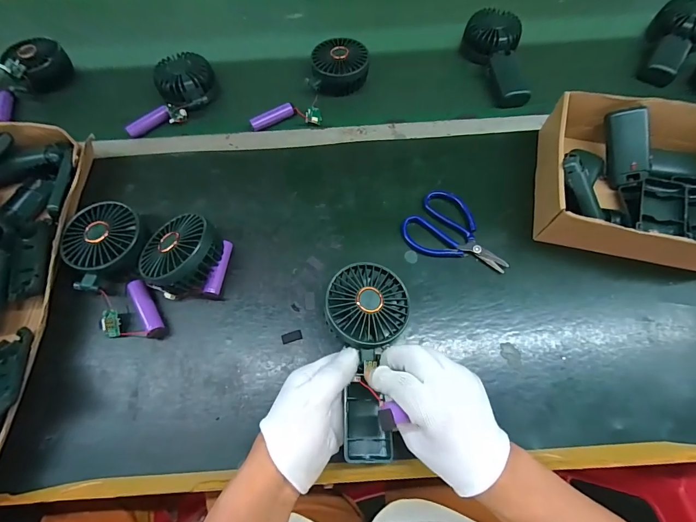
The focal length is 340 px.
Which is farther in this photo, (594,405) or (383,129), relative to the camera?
(383,129)

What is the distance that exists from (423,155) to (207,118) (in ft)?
1.115

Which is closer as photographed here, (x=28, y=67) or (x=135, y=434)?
(x=135, y=434)

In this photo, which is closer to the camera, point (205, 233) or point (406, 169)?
point (205, 233)

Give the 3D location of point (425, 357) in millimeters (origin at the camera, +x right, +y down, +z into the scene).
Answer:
(67, 83, 297)

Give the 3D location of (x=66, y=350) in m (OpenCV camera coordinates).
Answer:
(-0.310, 0.098, 0.379)

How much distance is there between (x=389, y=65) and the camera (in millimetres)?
554

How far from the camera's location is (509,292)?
39.1cm

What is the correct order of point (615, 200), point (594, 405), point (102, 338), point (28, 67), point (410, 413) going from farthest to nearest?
1. point (28, 67)
2. point (615, 200)
3. point (102, 338)
4. point (594, 405)
5. point (410, 413)

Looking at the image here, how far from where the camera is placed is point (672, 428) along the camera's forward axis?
34.2 cm

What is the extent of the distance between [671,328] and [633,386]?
80 millimetres

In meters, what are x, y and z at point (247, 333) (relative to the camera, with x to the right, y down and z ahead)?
(-0.112, 0.081, 0.383)

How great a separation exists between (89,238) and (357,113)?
1.268 feet

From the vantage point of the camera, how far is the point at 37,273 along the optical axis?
0.370 m

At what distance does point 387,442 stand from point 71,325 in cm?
36.7

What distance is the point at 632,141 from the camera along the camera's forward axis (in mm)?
412

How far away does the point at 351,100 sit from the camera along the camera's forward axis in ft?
1.739

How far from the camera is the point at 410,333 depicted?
37.7 centimetres

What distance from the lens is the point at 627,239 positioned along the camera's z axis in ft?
1.161

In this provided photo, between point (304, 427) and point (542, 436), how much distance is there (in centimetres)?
23.9

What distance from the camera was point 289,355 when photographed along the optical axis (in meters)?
0.375

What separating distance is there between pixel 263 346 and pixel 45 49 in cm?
59.1

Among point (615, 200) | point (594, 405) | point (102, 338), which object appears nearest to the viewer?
point (594, 405)
